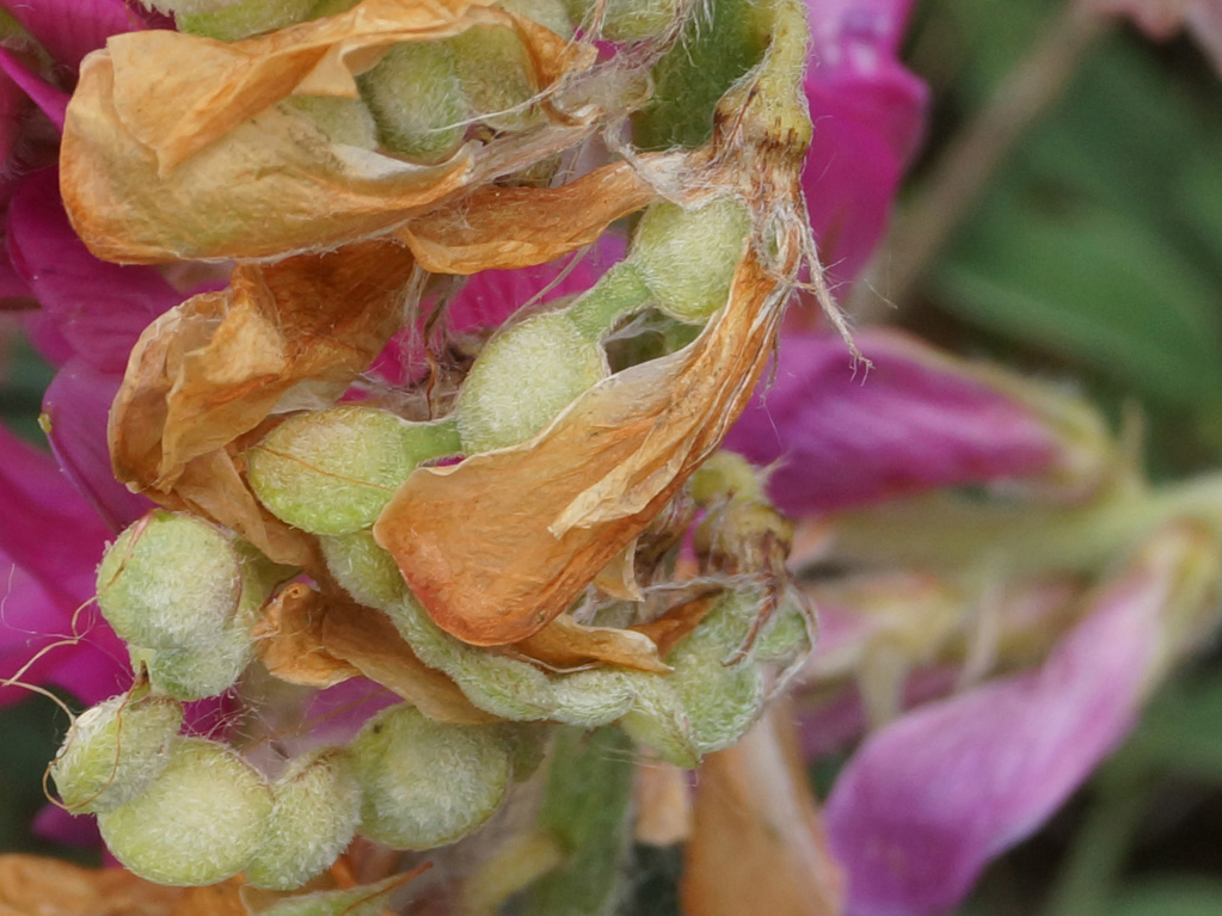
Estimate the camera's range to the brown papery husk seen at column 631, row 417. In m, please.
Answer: 0.061 meters
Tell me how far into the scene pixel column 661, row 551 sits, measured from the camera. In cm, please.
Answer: 6.8 centimeters
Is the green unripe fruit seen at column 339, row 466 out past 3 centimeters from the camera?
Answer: yes
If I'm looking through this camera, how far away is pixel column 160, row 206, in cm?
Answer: 6.1 centimeters
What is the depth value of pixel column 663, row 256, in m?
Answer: 0.062 meters
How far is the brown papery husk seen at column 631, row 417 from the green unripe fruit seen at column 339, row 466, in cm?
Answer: 0.6 centimeters
